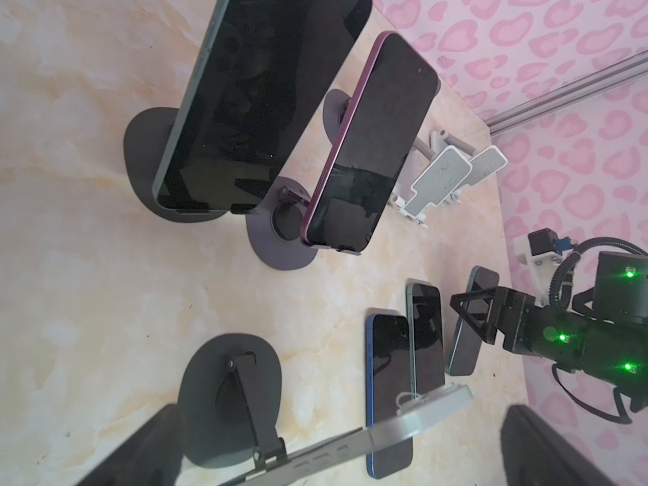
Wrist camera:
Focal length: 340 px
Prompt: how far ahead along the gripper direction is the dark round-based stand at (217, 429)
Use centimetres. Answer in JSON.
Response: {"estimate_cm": 9.3}

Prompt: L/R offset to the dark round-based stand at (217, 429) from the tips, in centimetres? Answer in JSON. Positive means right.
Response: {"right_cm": -8.4}

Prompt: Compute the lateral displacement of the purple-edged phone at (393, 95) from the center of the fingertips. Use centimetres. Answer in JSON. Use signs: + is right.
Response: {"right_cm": 4.0}

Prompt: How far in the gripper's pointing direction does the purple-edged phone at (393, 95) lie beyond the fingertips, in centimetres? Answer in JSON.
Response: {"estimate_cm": 19.4}

